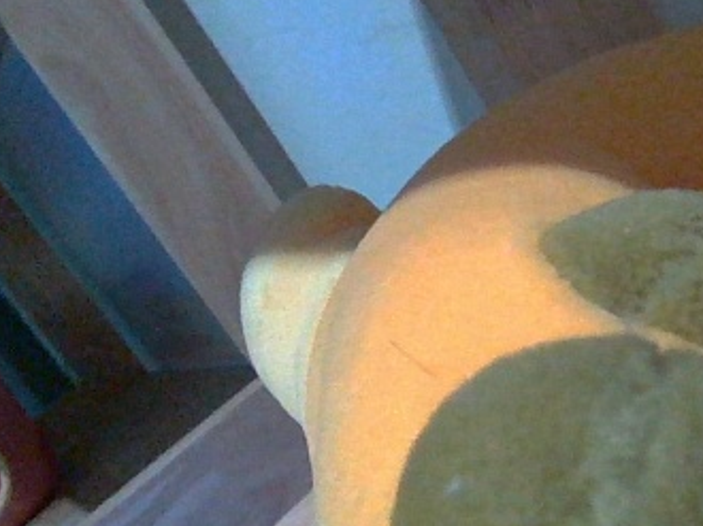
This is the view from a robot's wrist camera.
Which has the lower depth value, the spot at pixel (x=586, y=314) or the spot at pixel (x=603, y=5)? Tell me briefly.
Should be the spot at pixel (x=586, y=314).
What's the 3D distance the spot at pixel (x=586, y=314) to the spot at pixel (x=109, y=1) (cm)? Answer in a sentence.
I'd say 45.0 centimetres.
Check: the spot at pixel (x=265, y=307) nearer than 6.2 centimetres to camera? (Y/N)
N
